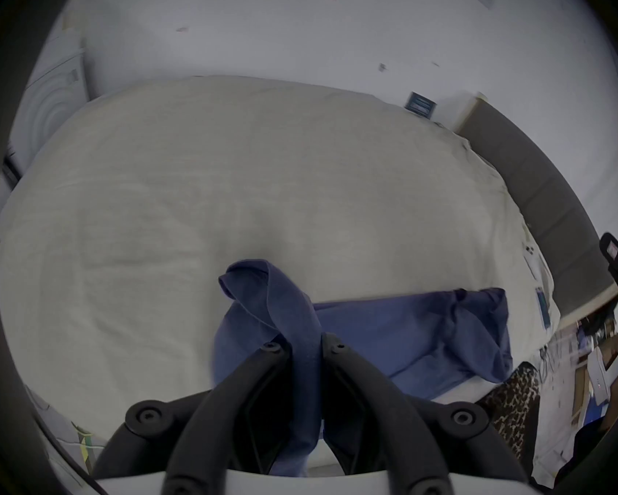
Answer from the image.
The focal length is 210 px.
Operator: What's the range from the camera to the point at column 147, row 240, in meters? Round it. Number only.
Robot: 0.23
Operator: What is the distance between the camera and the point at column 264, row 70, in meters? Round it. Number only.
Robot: 0.73
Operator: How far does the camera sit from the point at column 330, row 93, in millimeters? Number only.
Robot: 695
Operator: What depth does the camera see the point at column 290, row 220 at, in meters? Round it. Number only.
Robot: 0.31
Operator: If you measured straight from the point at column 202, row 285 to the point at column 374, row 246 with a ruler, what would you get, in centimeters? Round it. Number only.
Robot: 26
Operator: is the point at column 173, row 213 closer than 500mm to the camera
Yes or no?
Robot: Yes
